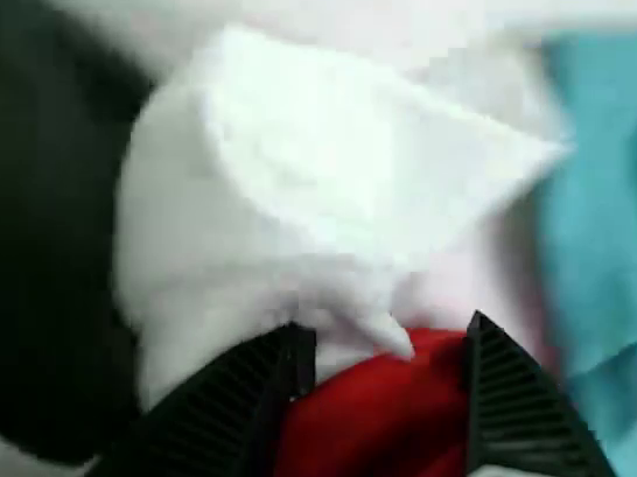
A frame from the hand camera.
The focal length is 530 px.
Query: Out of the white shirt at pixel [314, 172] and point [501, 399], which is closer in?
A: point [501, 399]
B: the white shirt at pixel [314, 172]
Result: A
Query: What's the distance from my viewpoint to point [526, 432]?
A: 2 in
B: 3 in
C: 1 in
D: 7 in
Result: B
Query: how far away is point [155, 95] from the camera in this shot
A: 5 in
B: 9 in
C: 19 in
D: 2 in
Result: A
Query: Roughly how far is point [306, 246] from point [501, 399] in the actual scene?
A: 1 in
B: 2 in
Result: B
